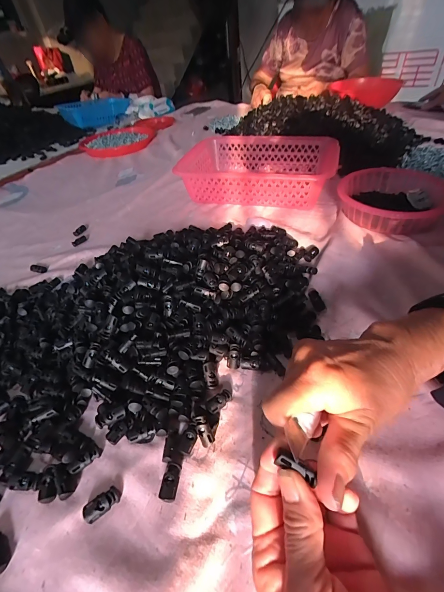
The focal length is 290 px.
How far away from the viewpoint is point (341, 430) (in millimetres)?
189

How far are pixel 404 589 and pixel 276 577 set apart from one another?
0.09 m

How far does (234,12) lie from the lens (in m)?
1.70

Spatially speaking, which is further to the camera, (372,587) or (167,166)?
(167,166)

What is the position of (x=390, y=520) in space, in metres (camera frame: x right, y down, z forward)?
(0.123, 0.165, 0.210)

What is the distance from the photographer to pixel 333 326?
1.129ft

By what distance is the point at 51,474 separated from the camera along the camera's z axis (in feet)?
0.80

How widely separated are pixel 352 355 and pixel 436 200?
424mm

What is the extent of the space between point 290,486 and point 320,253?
34.3 centimetres

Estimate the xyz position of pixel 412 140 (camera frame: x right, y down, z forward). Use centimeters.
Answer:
(46.3, -37.7, 69.7)

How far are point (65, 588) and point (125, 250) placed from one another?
349mm

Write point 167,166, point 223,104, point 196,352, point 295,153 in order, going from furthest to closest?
1. point 223,104
2. point 167,166
3. point 295,153
4. point 196,352

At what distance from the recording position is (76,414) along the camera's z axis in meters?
0.29

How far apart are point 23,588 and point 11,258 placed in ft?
1.59

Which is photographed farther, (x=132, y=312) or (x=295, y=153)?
(x=295, y=153)

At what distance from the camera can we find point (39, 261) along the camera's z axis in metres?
0.50

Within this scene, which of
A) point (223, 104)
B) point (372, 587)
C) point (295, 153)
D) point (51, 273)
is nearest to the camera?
point (372, 587)

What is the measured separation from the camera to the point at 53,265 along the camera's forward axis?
0.49 m

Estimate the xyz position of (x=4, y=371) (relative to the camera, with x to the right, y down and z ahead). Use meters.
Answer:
(-0.254, 0.088, 0.335)

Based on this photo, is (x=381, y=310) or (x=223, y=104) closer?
(x=381, y=310)

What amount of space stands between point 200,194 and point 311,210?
220mm

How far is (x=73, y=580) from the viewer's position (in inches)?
7.99

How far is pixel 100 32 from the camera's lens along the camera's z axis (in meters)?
1.21
